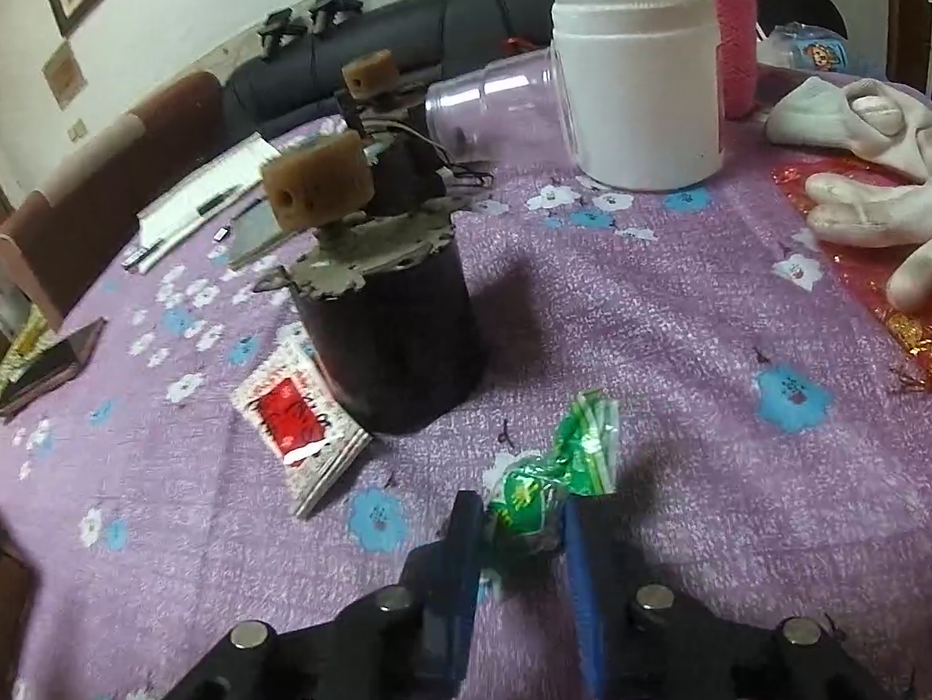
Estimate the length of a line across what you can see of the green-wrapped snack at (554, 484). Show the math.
True size ≈ 4.3 cm
Opposite edges: (498, 544), (617, 420)
Apparent size = √((617 - 498)² + (544 - 420)²) = 172 px
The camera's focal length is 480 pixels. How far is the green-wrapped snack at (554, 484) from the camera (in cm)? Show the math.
Distance from the camera = focal length × true size / apparent size = 480 × 4.3 / 172 = 12.0 cm
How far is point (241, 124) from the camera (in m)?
1.174
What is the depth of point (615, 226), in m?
0.215
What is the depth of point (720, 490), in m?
0.122
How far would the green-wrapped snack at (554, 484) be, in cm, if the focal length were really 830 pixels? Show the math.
Distance from the camera = focal length × true size / apparent size = 830 × 4.3 / 172 = 20.8 cm
